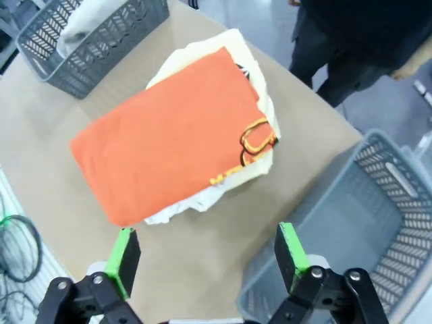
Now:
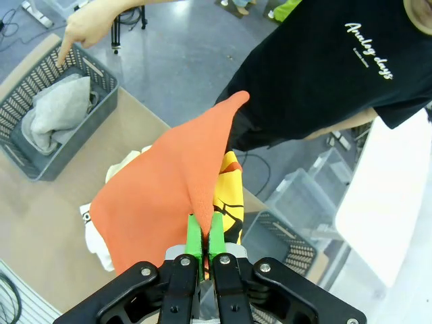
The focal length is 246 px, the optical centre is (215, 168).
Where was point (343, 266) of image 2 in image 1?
out of view
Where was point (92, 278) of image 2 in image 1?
[108, 225]
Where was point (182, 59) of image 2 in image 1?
[269, 20]
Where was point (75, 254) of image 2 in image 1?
hidden
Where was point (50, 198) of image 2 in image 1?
[77, 118]
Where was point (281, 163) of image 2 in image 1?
hidden
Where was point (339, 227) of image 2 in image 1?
out of view
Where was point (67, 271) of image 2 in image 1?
[79, 211]
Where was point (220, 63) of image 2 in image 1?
hidden
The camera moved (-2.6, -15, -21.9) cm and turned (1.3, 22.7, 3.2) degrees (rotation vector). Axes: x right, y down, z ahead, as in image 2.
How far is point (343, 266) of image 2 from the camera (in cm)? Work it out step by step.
Match in image 1: out of view, so can't triangulate
Depth by eye: about 177.9 cm
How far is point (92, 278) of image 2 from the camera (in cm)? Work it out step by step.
Match in image 1: (108, 225)
Lens distortion: too large to triangulate
Depth by eye: about 52.8 cm
